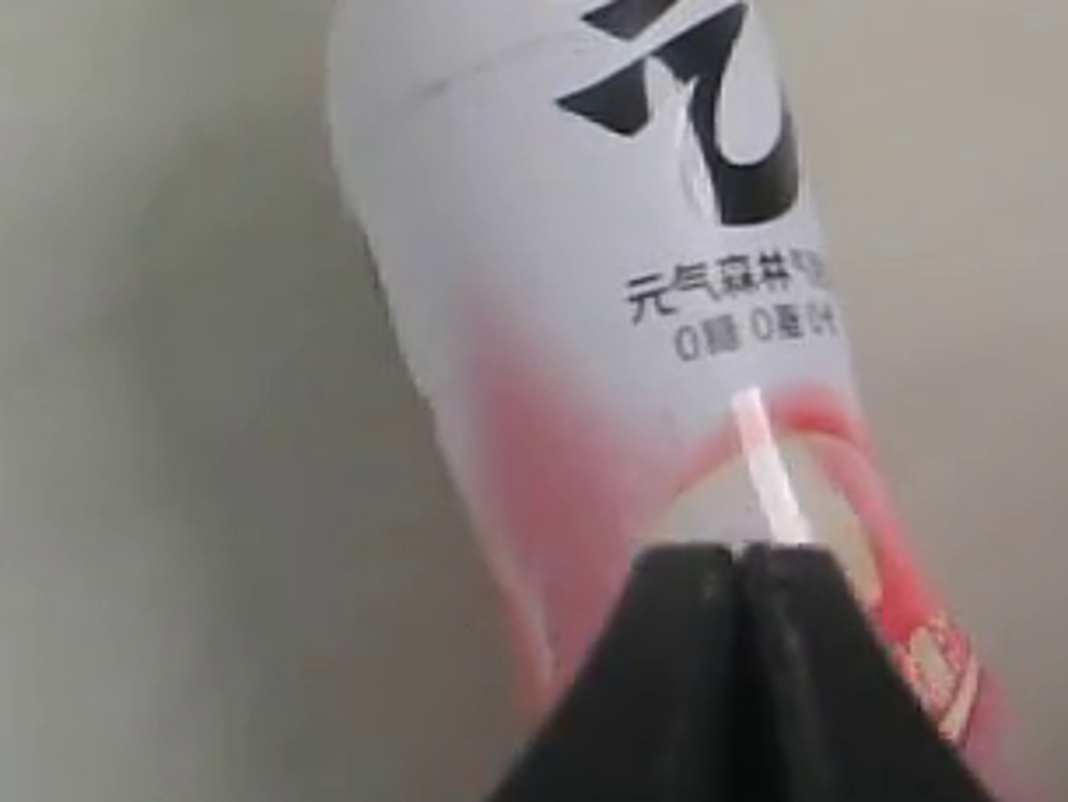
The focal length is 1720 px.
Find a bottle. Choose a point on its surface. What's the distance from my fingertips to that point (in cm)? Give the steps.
Where the fingertips would meet: at (760, 672), depth ≈ 12.0 cm
Bottle: at (558, 113), depth ≈ 22.3 cm
Forward = object depth - fingertip depth = 22.3 - 12.0 = 10.3 cm
Right of the fingertips ≈ -2.5 cm
Down from the fingertips ≈ -4.5 cm
Straight-line distance = √(forward² + right² + down²) = √(10.3² + (-2.5)² + (-4.5)²) = 11.5 cm
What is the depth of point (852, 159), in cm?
29.5
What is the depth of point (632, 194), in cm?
22.1
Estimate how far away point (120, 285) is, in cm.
28.6
